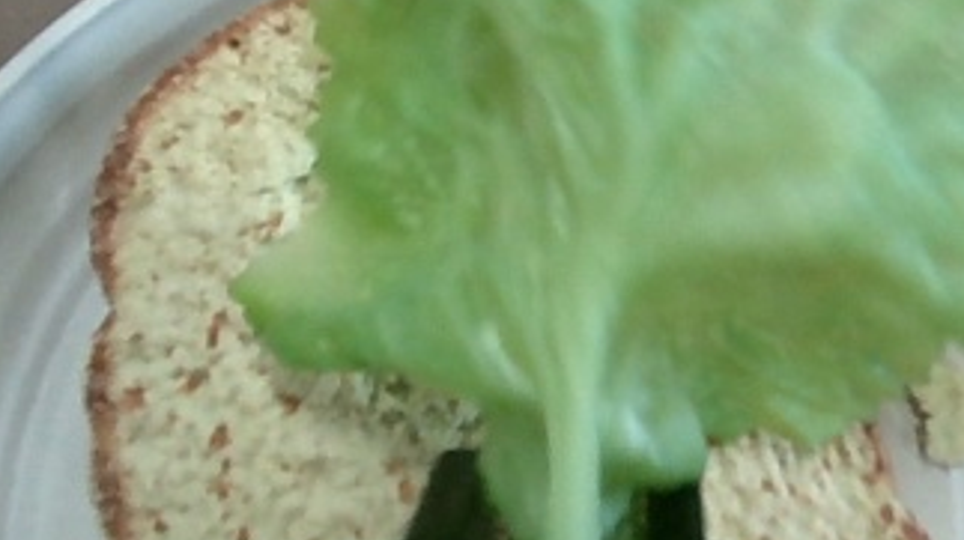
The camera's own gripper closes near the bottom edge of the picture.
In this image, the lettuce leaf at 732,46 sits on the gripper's right.
